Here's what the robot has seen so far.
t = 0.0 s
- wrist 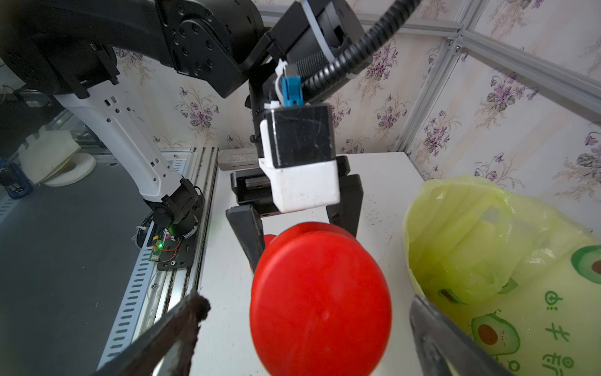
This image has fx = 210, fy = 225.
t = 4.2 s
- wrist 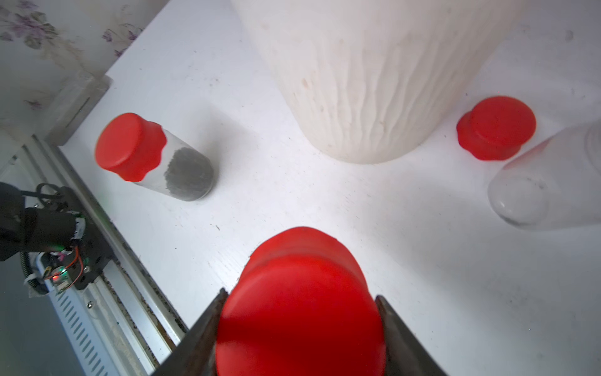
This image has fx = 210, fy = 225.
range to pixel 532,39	29.3 cm
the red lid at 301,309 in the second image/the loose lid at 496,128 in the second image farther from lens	the loose lid
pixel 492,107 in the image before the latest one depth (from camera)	55.5 cm
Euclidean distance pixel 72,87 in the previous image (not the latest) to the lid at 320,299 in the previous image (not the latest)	37.1 cm
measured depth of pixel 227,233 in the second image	31.3 cm
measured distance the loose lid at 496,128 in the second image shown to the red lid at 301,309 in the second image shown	29.7 cm
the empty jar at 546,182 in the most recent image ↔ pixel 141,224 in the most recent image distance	50.9 cm
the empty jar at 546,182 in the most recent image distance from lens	17.3 cm
